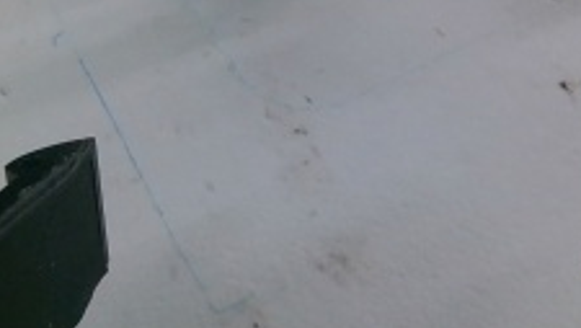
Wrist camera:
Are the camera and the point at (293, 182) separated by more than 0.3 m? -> no
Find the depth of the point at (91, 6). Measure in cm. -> About 25.3 cm from the camera.
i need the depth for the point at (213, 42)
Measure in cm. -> 24.1 cm, roughly.
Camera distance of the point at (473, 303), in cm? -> Roughly 18.2 cm from the viewpoint.
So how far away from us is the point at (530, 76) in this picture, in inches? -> Maybe 9.3 in.
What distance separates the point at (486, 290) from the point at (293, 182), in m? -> Looks like 0.075 m.
